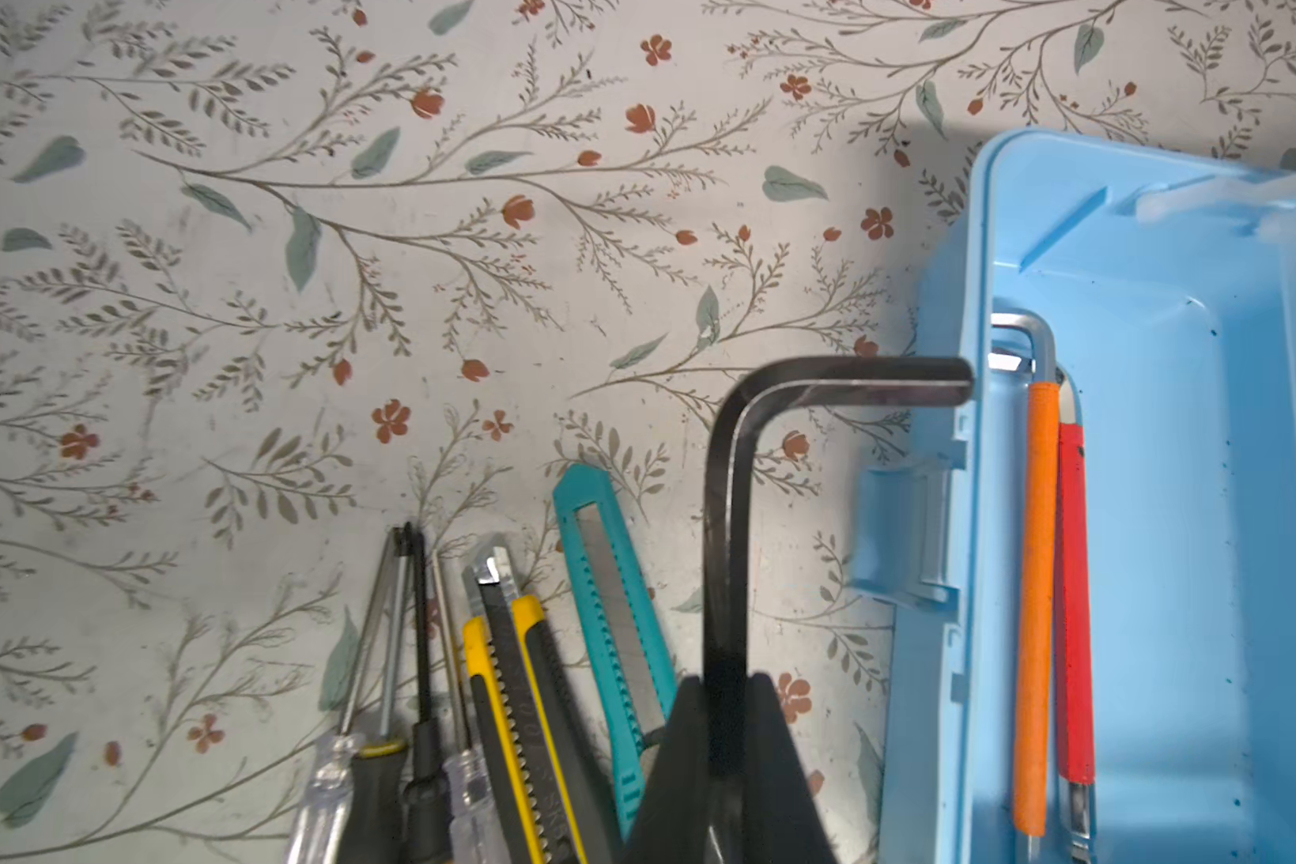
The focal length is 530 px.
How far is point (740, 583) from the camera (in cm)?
9.5
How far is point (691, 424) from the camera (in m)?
0.233
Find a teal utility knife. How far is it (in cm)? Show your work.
Location: (624, 640)
Edges: (588, 653), (663, 638)
Size in the image = sqrt((663 - 588)**2 + (653 - 638)**2) = 76 px
Physical size ~ 2.9 cm
Distance = focal length * physical size / size in the image = 530 * 2.9 / 76 = 20.2 cm
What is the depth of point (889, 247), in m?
0.254
